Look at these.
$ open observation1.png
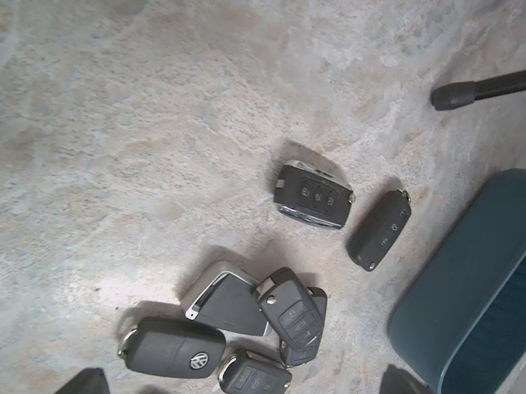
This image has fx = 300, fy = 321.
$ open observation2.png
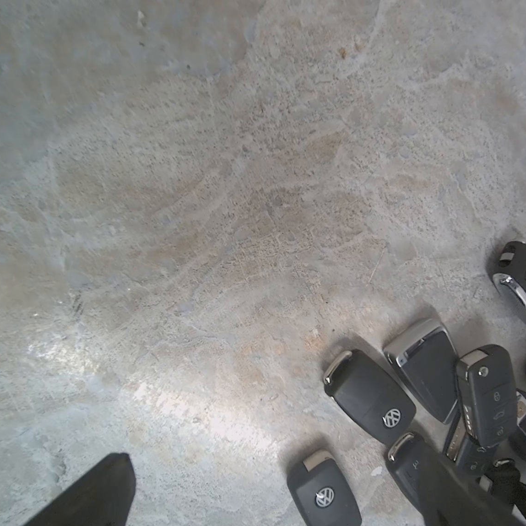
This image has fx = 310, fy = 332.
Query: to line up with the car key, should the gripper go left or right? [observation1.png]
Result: Left
